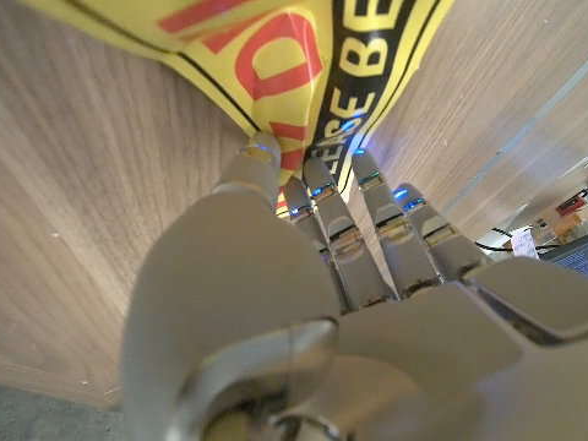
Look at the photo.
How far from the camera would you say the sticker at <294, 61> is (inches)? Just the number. 3.7
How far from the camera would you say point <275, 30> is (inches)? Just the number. 3.5
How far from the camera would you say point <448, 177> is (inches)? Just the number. 8.3
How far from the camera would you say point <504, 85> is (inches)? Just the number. 5.9
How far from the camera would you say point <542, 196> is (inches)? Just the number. 13.5
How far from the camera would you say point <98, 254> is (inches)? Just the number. 6.0
